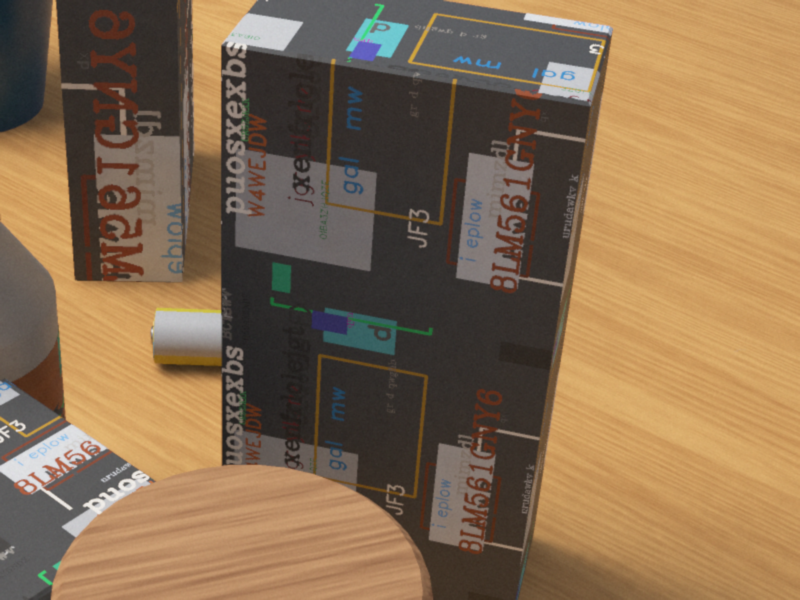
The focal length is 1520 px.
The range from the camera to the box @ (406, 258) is 35.2 cm.
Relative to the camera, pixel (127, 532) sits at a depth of 27.8 cm.
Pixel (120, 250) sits 53.0 cm from the camera.
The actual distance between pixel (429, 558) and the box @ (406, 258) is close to 9.3 cm.
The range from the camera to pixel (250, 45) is 33.2 cm.
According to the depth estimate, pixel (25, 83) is 61.5 cm from the camera.
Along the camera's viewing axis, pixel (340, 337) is 36.9 cm out.
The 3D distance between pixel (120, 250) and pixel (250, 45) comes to 21.2 cm.
